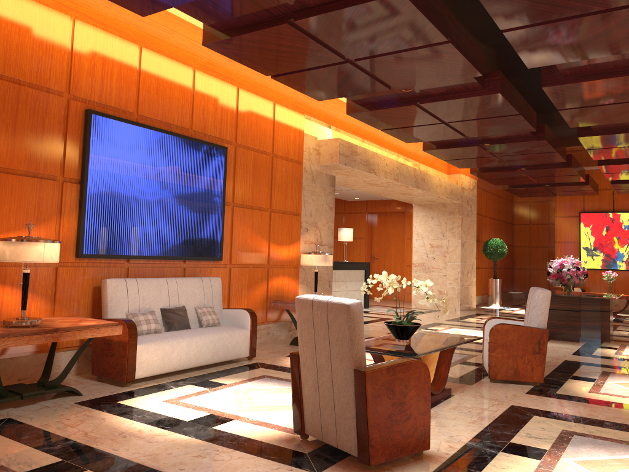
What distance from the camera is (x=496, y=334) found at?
5.52 meters

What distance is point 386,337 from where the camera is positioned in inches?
198

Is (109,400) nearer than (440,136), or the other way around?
(109,400)

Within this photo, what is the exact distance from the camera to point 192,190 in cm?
645

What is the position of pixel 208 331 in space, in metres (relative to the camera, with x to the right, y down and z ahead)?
(-1.13, 1.25, 5.80)

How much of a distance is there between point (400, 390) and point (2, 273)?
3.53 m

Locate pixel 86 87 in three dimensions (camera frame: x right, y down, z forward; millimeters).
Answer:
(-2246, -1246, 5357)

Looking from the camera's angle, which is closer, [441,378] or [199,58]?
[441,378]

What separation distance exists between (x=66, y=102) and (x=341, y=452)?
4023 millimetres

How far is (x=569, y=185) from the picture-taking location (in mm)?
14129

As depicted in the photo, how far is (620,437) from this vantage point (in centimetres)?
386

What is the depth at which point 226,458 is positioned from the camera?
322 cm

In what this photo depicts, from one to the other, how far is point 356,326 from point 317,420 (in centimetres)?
74

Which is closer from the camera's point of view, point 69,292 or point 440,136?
point 69,292

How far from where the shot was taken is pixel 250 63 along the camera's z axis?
233 inches

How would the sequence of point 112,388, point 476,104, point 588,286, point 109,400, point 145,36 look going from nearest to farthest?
point 109,400
point 112,388
point 145,36
point 476,104
point 588,286

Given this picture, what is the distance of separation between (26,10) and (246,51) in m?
2.01

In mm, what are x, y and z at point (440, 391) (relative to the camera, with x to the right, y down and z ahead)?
(1100, 1547, 4743)

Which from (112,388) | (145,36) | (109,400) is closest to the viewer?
(109,400)

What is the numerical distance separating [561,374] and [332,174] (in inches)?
187

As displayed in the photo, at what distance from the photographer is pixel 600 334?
8871 mm

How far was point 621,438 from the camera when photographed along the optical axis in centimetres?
385

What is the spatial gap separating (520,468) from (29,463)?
9.28 ft
